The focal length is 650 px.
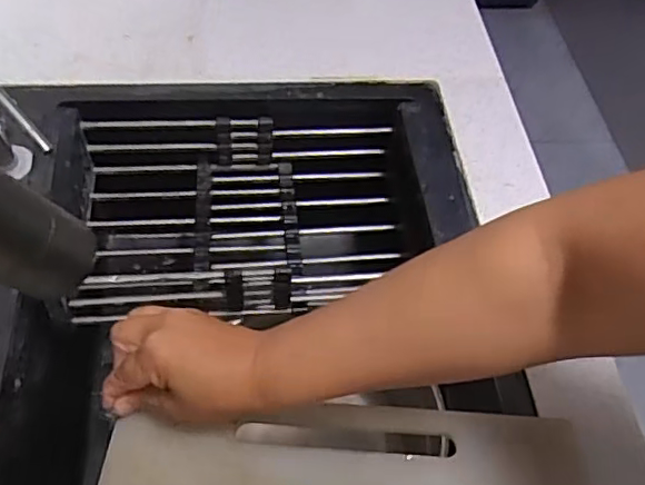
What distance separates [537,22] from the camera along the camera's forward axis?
187.6 centimetres

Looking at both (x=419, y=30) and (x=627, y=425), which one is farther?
(x=419, y=30)

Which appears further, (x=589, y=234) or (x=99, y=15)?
(x=99, y=15)

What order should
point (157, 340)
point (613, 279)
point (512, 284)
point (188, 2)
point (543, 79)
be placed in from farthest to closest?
point (543, 79)
point (188, 2)
point (157, 340)
point (512, 284)
point (613, 279)

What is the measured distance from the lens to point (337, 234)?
666 mm

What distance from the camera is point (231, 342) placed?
0.421m

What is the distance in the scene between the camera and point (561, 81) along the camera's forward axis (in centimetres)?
177.8

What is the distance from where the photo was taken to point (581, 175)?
167.2cm

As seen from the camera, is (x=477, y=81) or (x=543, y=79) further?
(x=543, y=79)

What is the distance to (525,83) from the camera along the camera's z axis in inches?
70.47

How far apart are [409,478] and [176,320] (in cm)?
18.5

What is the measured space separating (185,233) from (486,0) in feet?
4.932

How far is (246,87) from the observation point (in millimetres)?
664

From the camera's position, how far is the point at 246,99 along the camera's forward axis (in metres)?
0.659

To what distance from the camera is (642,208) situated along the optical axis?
29.0cm

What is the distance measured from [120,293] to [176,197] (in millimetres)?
144

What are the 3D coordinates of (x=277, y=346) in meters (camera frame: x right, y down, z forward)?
(-0.029, 0.066, 0.413)

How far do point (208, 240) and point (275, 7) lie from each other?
11.88 inches

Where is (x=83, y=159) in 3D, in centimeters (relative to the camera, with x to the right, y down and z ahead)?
(-24.2, -8.4, 66.1)

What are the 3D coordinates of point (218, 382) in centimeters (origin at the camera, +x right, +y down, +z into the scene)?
(-6.5, 8.7, 40.6)

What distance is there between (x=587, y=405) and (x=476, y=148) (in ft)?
0.873

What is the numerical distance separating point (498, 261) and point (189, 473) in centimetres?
24.3

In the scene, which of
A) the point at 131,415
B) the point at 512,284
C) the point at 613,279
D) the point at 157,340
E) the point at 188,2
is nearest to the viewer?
the point at 613,279
